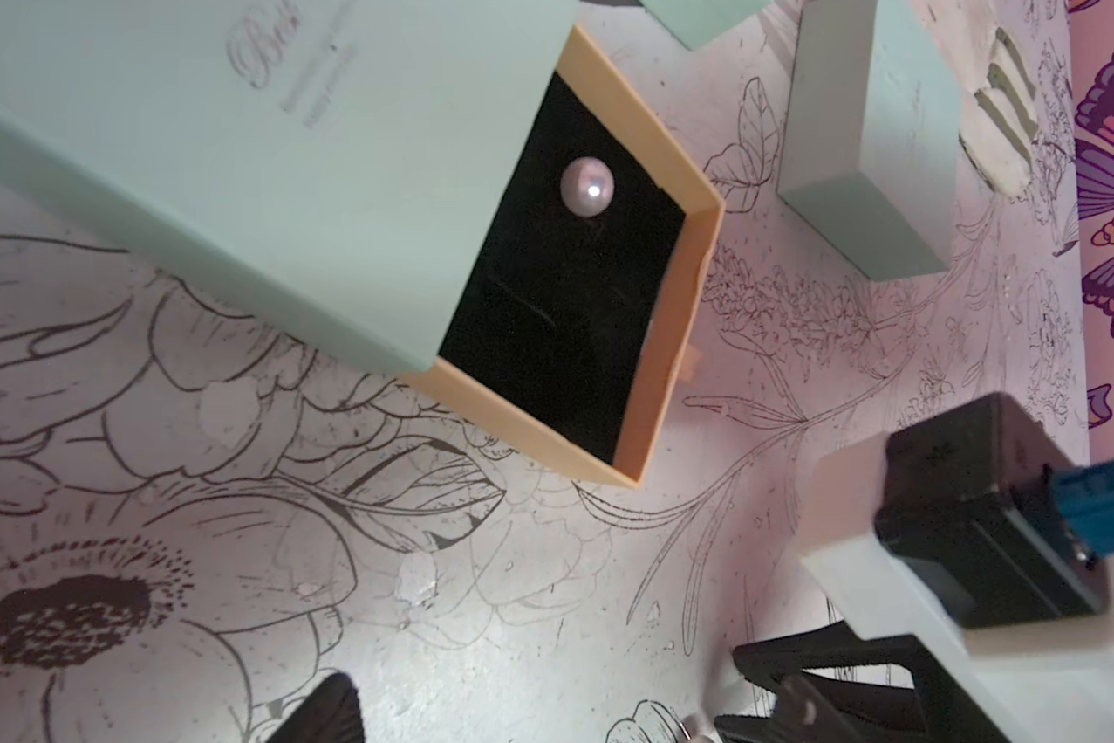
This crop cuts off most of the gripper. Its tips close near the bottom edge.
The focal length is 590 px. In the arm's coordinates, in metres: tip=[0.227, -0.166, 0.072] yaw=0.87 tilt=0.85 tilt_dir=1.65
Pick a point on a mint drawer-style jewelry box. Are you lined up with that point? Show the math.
Mint drawer-style jewelry box: at (245, 61)
Going straight down, the gripper lands at: (402, 615)
Error right in the image ≈ -0.046 m
Error up in the image ≈ 0.098 m
Image right, in the arm's axes = (cos(yaw), sin(yaw)) = (cos(0.87), sin(0.87)) = (0.645, 0.764)
Image up, in the arm's axes = (-sin(yaw), cos(yaw)) = (-0.764, 0.645)
Move = error right × image right + error up × image up = -0.046 × (0.645, 0.764) + 0.098 × (-0.764, 0.645) = (-0.105, 0.028) m
Goal = tip + move = (0.227, -0.166) + (-0.105, 0.028) = (0.122, -0.138) m
Length of the move = √((-0.105)² + 0.028²) = 0.109 m
Lined up (within 0.02 m)? 0.109 ≥ 0.02, so no
